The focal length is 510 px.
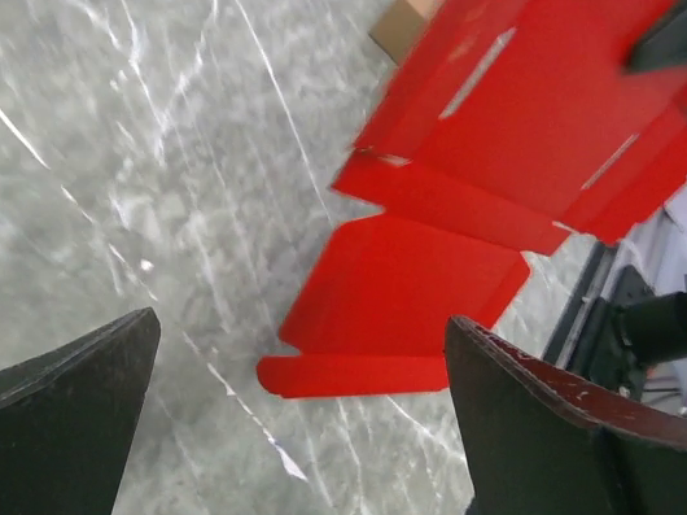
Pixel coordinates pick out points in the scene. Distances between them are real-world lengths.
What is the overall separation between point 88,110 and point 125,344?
226 millimetres

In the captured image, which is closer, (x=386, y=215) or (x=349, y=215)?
(x=386, y=215)

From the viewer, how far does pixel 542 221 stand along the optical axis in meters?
0.276

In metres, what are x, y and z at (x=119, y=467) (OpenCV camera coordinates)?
(-0.055, 0.052, 0.121)

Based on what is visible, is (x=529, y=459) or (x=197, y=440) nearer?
(x=529, y=459)

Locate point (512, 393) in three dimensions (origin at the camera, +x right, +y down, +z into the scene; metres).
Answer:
(0.032, 0.026, 0.098)

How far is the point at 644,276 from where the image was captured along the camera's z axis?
612mm

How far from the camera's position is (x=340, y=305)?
0.231 m

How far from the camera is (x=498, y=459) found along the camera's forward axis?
0.105 metres

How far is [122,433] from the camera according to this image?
12.2 centimetres

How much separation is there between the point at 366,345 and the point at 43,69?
24.6cm

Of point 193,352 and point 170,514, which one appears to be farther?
point 193,352

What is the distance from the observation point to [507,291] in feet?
0.997

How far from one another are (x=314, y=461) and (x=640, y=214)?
0.235 m

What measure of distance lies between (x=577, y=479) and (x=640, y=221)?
269mm

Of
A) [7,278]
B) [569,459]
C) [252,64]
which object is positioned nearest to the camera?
[569,459]

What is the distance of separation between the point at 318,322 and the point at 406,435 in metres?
0.149

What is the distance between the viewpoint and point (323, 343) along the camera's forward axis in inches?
9.42

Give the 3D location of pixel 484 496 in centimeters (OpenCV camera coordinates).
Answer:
(3.2, 5.4, 11.4)

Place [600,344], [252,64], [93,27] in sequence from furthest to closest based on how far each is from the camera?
[600,344], [252,64], [93,27]

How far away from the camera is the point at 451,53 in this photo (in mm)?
169

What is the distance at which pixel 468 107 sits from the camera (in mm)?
194

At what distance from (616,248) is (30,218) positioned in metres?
0.594
